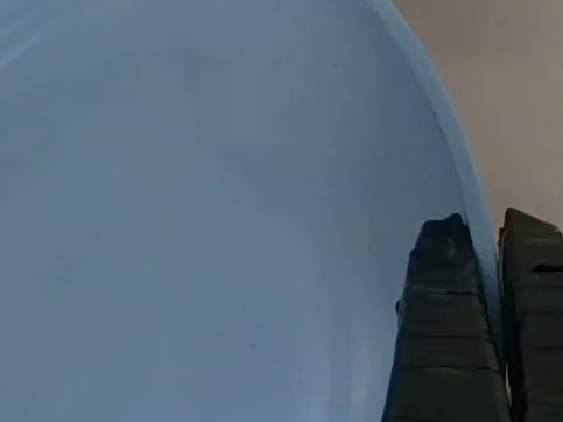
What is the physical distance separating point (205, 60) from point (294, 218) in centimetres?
4.4

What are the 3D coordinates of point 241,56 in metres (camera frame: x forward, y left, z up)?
(0.178, 0.008, 0.034)

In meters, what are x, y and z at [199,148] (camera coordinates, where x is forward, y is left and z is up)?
(0.189, 0.018, 0.014)

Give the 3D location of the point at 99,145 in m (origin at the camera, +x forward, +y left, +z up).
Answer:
(0.205, 0.044, 0.016)

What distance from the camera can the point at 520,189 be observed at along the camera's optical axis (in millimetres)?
465

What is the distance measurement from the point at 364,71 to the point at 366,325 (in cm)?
5.2

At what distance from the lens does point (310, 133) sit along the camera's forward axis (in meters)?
0.167

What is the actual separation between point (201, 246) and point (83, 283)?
0.037 m

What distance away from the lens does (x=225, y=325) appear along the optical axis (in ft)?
0.600

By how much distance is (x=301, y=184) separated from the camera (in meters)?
0.170

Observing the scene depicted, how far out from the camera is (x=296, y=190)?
0.563 feet

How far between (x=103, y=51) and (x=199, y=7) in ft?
0.106

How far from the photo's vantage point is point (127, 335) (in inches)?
7.81

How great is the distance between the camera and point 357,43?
0.504 feet

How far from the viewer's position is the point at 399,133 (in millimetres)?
148

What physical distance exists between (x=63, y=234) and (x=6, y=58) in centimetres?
4.8

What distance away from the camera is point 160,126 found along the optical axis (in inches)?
7.71

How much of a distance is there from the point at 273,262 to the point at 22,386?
81 millimetres
